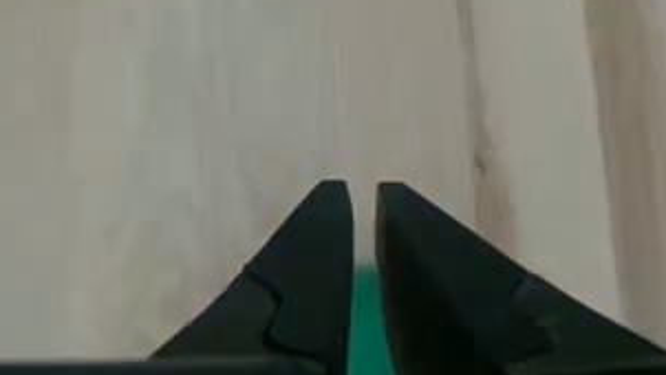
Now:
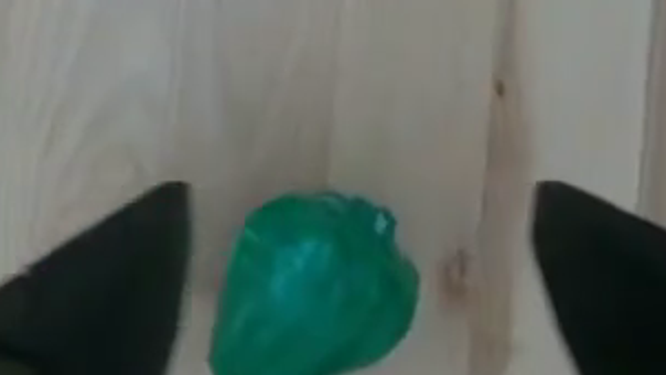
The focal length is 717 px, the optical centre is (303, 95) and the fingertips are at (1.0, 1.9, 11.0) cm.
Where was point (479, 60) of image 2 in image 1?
[457, 142]
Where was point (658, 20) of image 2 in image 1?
[601, 91]
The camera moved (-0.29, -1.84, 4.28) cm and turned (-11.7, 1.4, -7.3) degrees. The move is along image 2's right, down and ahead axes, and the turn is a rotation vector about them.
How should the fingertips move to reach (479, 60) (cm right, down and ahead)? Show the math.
Match in image 1: (457, 142)
Lens distortion: small
Without the rotation = (457, 142) rotated by (11.7, -1.4, 7.3) degrees = (442, 14)
Disparity in y = 14 - 60 = -46 px
Pixels from centre = 14 - 95 = -81 px
Depth = (focal length * move down - pixels from centre * move ahead) / disparity = (717 * (-1.84) - (-81) * 4.28) / (-46) = (-1319.28 - (-346.68)) / (-46) = -972.6 / (-46) = 21.1 cm
Right of the camera = (x - centre x) * depth / focal length = (479 - 303) * 21.1 / 717 = 5.2 cm
Down from the camera = (y - centre y) * depth / focal length = (60 - 95) * 21.1 / 717 = -1.0 cm
From the fingertips = (right, down, depth) - fingertips = (5.2, -1.0, 21.1) - (1.0, 1.9, 11.0) = (4.2, -2.9, 10.1) cm
Is that point where the fingertips would close? no
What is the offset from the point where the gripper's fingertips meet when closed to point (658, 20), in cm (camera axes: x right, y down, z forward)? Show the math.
Match in image 1: (601, 91)
Lens distortion: small
Without the rotation = (601, 91) rotated by (11.7, -1.4, 7.3) degrees = (593, -19)
Disparity in x = 593 - 658 = -65 px
Pixels from centre = 593 - 303 = 290 px
Depth = (focal length * move right - pixels from centre * move ahead) / disparity = (717 * (-0.29) - 290 * 4.28) / (-65) = (-207.93 - 1241.2) / (-65) = -1449.13 / (-65) = 22.3 cm
Right of the camera = (x - centre x) * depth / focal length = (658 - 303) * 22.3 / 717 = 11.0 cm
Down from the camera = (y - centre y) * depth / focal length = (20 - 95) * 22.3 / 717 = -2.3 cm
From the fingertips = (right, down, depth) - fingertips = (11.0, -2.3, 22.3) - (1.0, 1.9, 11.0) = (10.0, -4.2, 11.3) cm
Is that point where the fingertips would close? no
